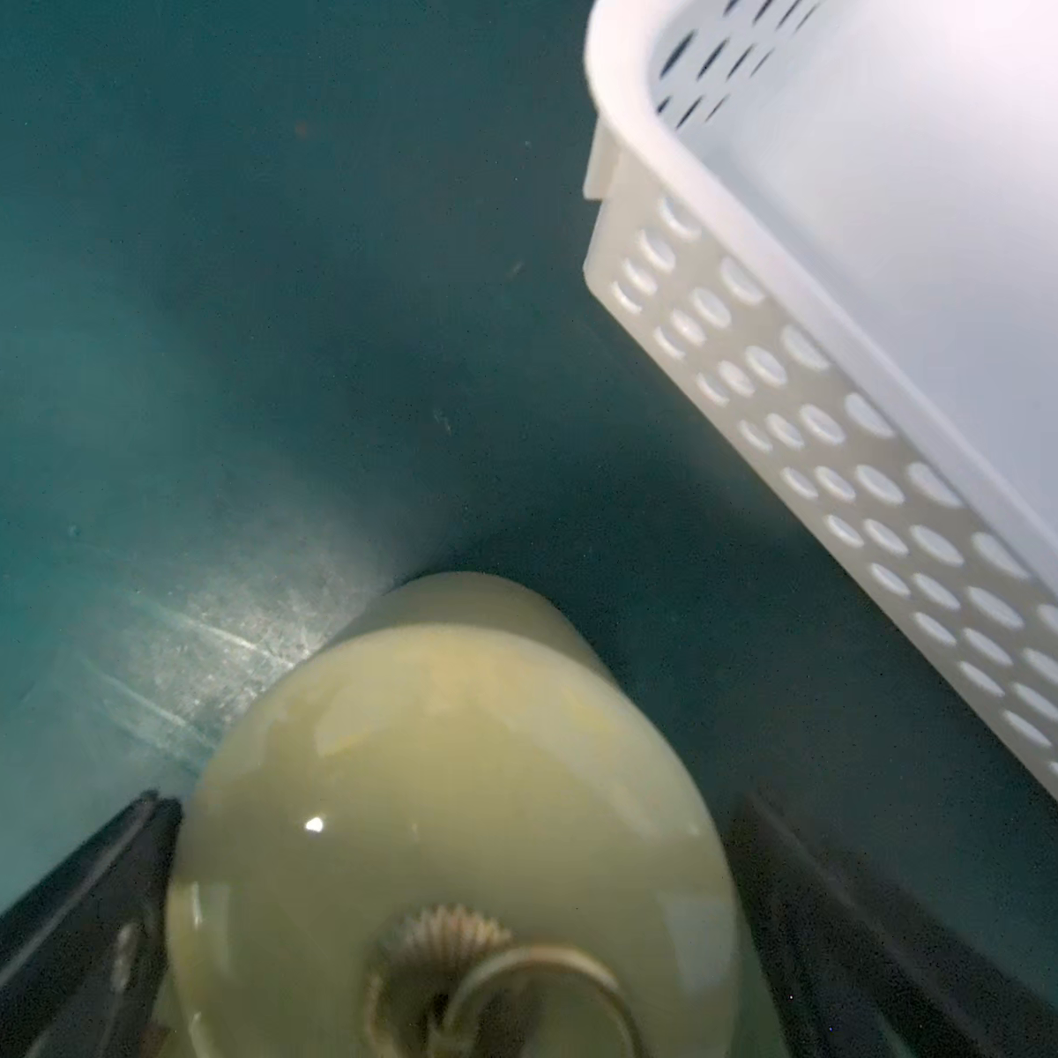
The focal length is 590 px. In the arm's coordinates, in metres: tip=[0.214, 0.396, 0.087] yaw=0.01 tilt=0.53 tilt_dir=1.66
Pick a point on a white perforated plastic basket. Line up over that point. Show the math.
White perforated plastic basket: at (944, 248)
Where the gripper would land: (450, 845)
Gap right in the image ≈ 0.131 m
Gap up in the image ≈ 0.121 m
Image right, in the arm's axes = (cos(yaw), sin(yaw)) = (cos(0.01), sin(0.01)) = (1.000, 0.010)
Image up, in the arm's axes = (-sin(yaw), cos(yaw)) = (-0.010, 1.000)
Move = gap right × image right + gap up × image up = 0.131 × (1.000, 0.010) + 0.121 × (-0.010, 1.000) = (0.130, 0.122) m
Target = tip + move = (0.214, 0.396) + (0.130, 0.122) = (0.344, 0.518) m
Length of the move = √(0.130² + 0.122²) = 0.178 m
Lined up before moving (within 0.02 m)? 0.178 ≥ 0.02, so no
